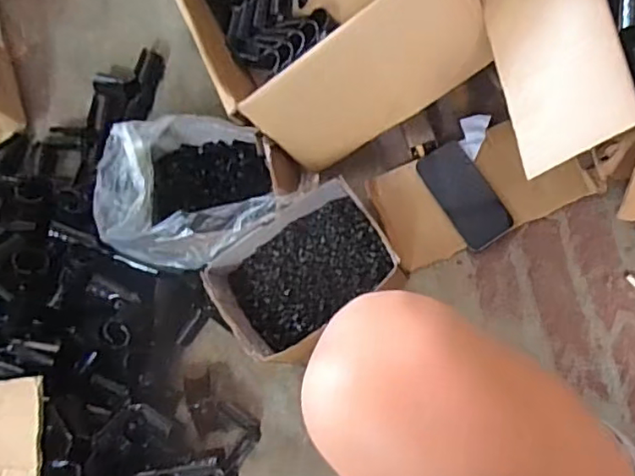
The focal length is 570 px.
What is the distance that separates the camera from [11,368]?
0.760 meters

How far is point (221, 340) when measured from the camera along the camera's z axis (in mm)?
811

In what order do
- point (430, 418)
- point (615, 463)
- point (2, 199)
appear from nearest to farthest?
point (430, 418), point (615, 463), point (2, 199)

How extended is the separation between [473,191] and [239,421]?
43.2cm

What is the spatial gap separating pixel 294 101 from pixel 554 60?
31.3 cm

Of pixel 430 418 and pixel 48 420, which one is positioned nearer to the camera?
pixel 430 418

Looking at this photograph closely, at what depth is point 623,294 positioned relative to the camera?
26.58 inches

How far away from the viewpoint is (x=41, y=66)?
1005mm

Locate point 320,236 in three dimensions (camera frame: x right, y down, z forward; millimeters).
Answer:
(9, -1, 749)

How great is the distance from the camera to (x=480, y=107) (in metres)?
0.785

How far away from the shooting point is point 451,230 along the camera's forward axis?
0.752 m

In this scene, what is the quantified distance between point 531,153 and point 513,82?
8.4 cm

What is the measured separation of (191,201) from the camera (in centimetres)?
83.6

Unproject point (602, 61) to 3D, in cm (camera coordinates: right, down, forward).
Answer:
(28.2, -17.6, 53.5)

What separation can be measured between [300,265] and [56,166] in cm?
44.4

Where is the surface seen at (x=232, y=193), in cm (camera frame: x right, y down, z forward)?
(-11.1, -6.1, 84.4)

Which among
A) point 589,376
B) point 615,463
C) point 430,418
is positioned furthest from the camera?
point 589,376

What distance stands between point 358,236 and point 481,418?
0.451 meters

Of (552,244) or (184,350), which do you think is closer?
(552,244)

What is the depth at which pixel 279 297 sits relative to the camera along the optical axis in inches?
29.69

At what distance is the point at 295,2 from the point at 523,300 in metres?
0.504

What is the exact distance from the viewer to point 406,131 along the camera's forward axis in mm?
777

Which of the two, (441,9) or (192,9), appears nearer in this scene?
(441,9)
